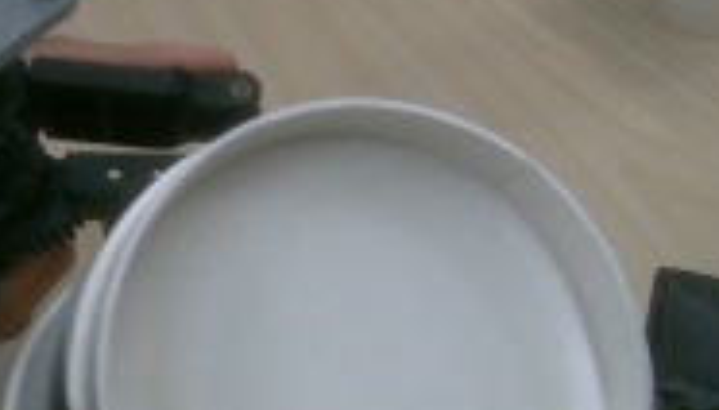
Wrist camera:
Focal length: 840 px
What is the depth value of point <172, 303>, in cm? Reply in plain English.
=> Point <172, 303> sits about 8.8 centimeters away.
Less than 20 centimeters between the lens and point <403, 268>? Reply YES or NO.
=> YES
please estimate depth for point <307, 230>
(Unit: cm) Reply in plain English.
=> Maybe 9.5 centimeters.
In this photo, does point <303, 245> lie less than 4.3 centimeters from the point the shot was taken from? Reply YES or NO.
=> NO
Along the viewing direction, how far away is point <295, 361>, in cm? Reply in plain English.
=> Somewhere near 9.1 centimeters.
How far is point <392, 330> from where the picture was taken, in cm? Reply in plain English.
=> Approximately 9.6 centimeters.
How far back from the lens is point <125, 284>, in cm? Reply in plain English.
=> Roughly 8.6 centimeters.
